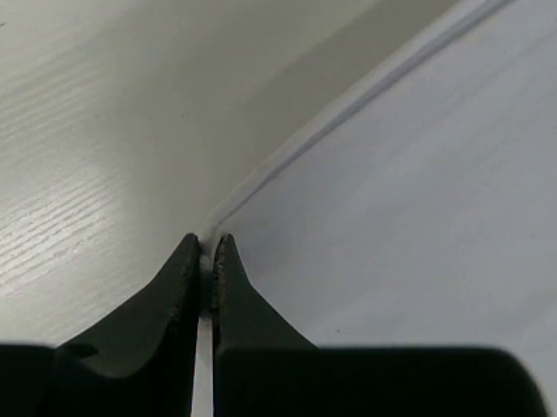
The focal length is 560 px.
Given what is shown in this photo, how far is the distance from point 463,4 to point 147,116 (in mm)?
152

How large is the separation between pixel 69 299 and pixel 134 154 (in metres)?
0.07

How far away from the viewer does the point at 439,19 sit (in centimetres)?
25.5

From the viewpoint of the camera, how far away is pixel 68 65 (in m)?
0.23

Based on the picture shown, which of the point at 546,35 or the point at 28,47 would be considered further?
the point at 546,35

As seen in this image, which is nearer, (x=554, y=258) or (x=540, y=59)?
(x=540, y=59)

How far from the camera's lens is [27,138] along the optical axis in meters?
0.23

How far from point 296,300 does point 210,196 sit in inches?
2.47

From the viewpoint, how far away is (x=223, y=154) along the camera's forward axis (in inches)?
9.84

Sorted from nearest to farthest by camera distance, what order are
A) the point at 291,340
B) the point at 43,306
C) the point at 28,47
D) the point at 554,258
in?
the point at 291,340
the point at 28,47
the point at 43,306
the point at 554,258

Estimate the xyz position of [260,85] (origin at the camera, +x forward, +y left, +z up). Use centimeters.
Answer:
(24.8, 0.9, 5.6)

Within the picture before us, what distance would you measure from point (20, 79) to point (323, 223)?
0.15m

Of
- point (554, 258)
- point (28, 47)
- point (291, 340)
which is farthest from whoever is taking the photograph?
point (554, 258)

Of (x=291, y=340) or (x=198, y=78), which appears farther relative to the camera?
(x=198, y=78)

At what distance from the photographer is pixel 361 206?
0.26 metres

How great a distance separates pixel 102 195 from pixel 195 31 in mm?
84

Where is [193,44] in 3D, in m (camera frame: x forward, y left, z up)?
(0.239, 0.037, 0.073)

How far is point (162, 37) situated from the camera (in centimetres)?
23.6

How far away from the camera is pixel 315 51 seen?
0.822ft

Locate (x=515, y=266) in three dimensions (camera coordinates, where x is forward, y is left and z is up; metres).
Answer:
(0.272, -0.111, -0.027)

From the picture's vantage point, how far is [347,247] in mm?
260

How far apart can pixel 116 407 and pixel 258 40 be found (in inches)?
8.60

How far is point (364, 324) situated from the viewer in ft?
0.88
